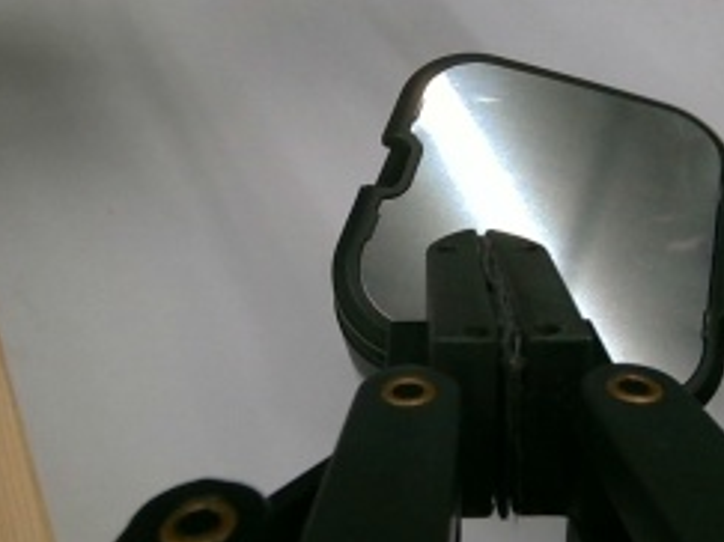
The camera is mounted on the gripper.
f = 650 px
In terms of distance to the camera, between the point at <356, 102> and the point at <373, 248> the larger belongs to the point at <356, 102>.
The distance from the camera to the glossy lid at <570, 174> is 116mm.
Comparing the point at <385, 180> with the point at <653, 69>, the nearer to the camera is the point at <385, 180>.
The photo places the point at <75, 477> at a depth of 201mm.
